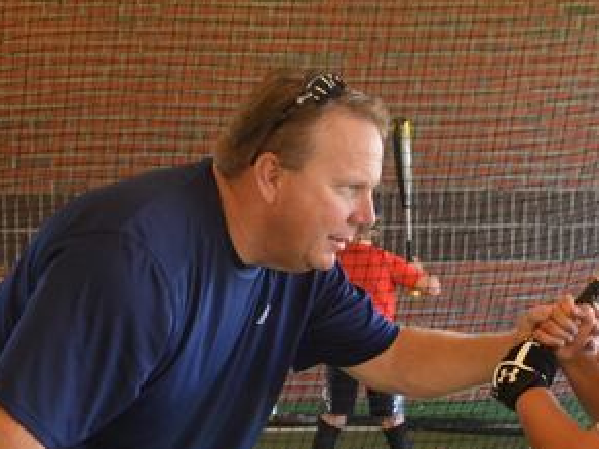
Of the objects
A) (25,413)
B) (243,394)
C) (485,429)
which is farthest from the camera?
(485,429)

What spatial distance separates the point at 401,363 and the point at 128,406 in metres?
0.80

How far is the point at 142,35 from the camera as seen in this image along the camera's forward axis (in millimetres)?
8632

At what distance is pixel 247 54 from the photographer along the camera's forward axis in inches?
345

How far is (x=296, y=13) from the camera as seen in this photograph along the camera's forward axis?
872 centimetres

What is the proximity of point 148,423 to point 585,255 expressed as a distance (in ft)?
21.7

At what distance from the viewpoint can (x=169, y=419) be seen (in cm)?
227

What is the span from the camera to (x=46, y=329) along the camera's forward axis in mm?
1951

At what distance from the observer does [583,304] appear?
2664 millimetres

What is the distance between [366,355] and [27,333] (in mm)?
971

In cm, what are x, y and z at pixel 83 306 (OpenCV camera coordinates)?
(-33, 12, 197)

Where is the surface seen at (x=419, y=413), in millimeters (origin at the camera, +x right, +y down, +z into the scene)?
(782, 1229, 8371)

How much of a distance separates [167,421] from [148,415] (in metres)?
0.05

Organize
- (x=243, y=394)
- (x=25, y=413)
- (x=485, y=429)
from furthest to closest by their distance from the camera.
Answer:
(x=485, y=429)
(x=243, y=394)
(x=25, y=413)

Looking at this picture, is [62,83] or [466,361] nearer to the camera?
[466,361]

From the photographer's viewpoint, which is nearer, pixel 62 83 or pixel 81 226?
pixel 81 226

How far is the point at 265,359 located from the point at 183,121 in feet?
20.7

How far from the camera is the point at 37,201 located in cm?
896

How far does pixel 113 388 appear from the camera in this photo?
204 centimetres

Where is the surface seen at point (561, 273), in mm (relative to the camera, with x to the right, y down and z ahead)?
(1766, 332, 8703)

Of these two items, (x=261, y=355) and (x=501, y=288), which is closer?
(x=261, y=355)

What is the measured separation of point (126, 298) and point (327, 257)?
1.30ft

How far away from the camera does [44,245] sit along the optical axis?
2.11 metres
